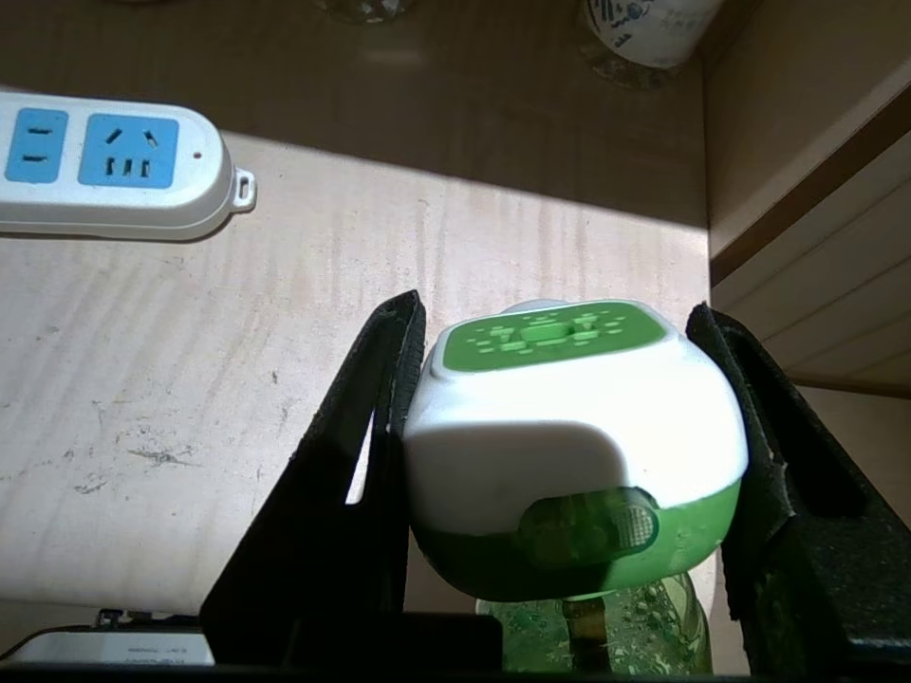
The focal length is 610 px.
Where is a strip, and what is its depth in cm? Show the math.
Pixel: (71, 160)
Endpoints: (73, 234), (80, 99)
Size in pixels = √((80 − 73)² + (234 − 99)²) = 135 px
Real size ≈ 5.5 cm
Depth = focal length × real size ÷ size in pixels = 610 × 5.5 ÷ 135 = 24.9 cm
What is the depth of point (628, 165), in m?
0.332
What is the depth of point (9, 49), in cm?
28.0
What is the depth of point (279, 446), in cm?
24.6
